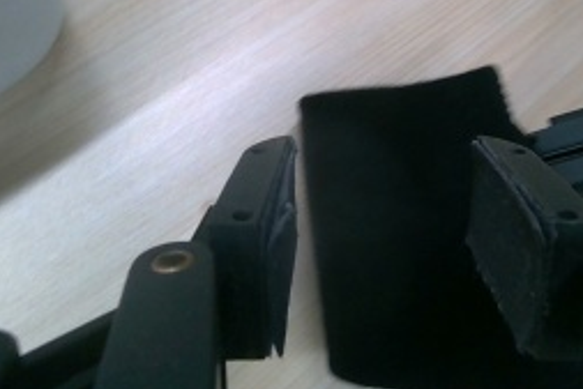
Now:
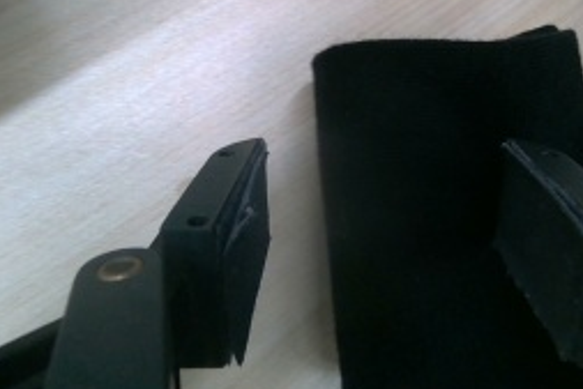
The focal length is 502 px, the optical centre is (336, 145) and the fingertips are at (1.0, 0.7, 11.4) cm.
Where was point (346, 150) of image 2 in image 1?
[329, 173]
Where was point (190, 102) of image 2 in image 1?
[208, 140]
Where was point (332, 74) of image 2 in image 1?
[318, 113]
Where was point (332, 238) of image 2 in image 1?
[318, 248]
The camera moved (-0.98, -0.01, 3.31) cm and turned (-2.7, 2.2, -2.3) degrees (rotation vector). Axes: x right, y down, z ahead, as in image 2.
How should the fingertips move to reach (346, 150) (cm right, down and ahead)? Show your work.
In image 1: (329, 173)
Lens distortion: small
Without the rotation = (329, 173) rotated by (2.7, -2.2, 2.3) degrees = (309, 149)
Parallax in x = 309 − 346 = -37 px
Pixels from centre = 309 − 336 = -27 px
Depth = (focal length × move right − pixels from centre × move ahead) ÷ parallax = (502 × (-0.98) − (-27) × 3.31) ÷ (-37) = (-491.96 − (-89.37)) ÷ (-37) = -402.59 ÷ (-37) = 10.9 cm
Right of the camera = (x − centre x) × depth ÷ focal length = (346 − 336) × 10.9 ÷ 502 = 0.2 cm
Down from the camera = (y − centre y) × depth ÷ focal length = (150 − 145) × 10.9 ÷ 502 = 0.1 cm
Offset = (right, down, depth) − fingertips = (0.2, 0.1, 10.9) − (1.0, 0.7, 11.4) = (-0.8, -0.6, -0.5) cm
Would closing now pinch that exact spot? yes
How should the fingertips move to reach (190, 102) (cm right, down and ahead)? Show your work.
In image 1: (208, 140)
Lens distortion: small
Without the rotation = (208, 140) rotated by (2.7, -2.2, 2.3) degrees = (188, 111)
Parallax in y = 111 − 102 = 9 px, too small to triangulate
Depth ≈ 12.6 cm
Right of the camera = (x − centre x) × depth ÷ focal length = (190 − 336) × 12.6 ÷ 502 = -3.7 cm
Down from the camera = (y − centre y) × depth ÷ focal length = (102 − 145) × 12.6 ÷ 502 = -1.1 cm
Offset = (right, down, depth) − fingertips = (-3.7, -1.1, 12.6) − (1.0, 0.7, 11.4) = (-4.7, -1.8, 1.2) cm
Would closing now pinch that exact spot? no
